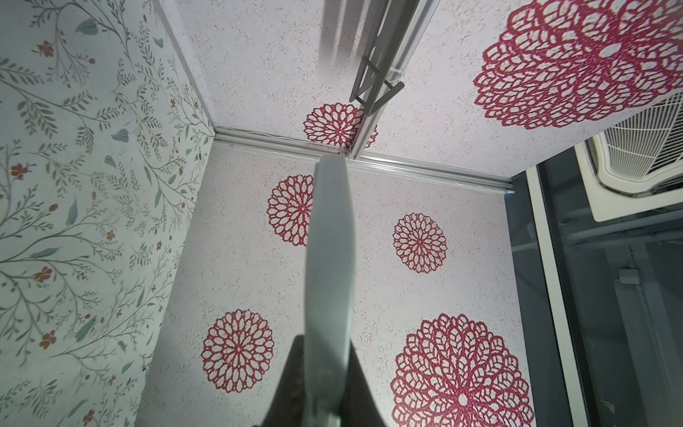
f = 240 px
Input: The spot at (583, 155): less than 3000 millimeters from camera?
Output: yes
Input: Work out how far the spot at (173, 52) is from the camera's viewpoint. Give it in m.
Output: 0.436 meters
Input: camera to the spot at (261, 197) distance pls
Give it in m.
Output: 0.707 meters
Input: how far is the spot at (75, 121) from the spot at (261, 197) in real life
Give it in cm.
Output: 45.0 centimeters
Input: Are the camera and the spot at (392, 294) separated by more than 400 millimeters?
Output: yes
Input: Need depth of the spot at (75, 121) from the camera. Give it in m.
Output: 0.272 meters
